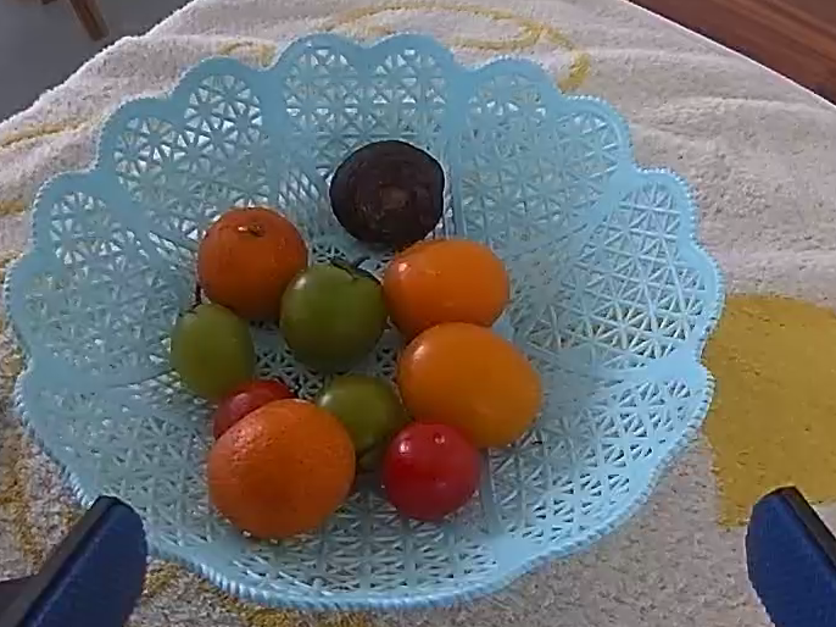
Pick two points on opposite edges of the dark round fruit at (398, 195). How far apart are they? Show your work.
Actual span ≈ 4.1 cm
Edge pixels: (329, 195), (442, 195)
Span in the image = 442 − 329 = 113 px
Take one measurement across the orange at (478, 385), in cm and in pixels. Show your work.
Actual span ≈ 4.4 cm
Edge pixels: (401, 352), (538, 411)
Span in the image = √((538 − 401)² + (411 − 352)²) = 149 px
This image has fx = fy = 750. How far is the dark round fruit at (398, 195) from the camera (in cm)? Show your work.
Depth = focal length × actual span / span in the image = 750 × 4.1 / 113 = 27.2 cm
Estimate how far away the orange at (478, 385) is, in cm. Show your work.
Depth = focal length × actual span / span in the image = 750 × 4.4 / 149 = 22.1 cm
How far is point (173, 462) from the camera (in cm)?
20.6
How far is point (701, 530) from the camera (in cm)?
22.2
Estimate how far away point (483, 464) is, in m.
0.22
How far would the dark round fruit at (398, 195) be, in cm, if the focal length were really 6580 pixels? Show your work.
Depth = focal length × actual span / span in the image = 6580 × 4.1 / 113 = 238.7 cm
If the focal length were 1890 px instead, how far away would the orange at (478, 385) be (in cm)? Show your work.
Depth = focal length × actual span / span in the image = 1890 × 4.4 / 149 = 55.8 cm
